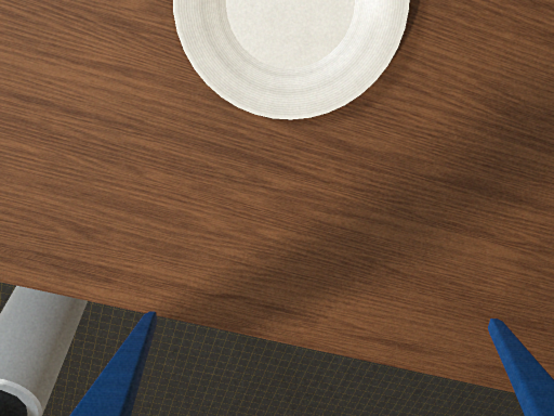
> How far must the jaws travel forward to reach the level of the plate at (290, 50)?
[a] 5.7 inches [b] 12.2 inches [c] 2.6 inches
[b] 12.2 inches
> If I'm looking through this camera, how far away is point (63, 284)?
[a] 20.4 inches [b] 9.5 inches
[a] 20.4 inches
> Check whether point (80, 91) sits less than 30 inches away from the jaw tips.
[a] No [b] Yes
[b] Yes
> How far is the plate laterally from where the fingertips are?
left 0.2 inches
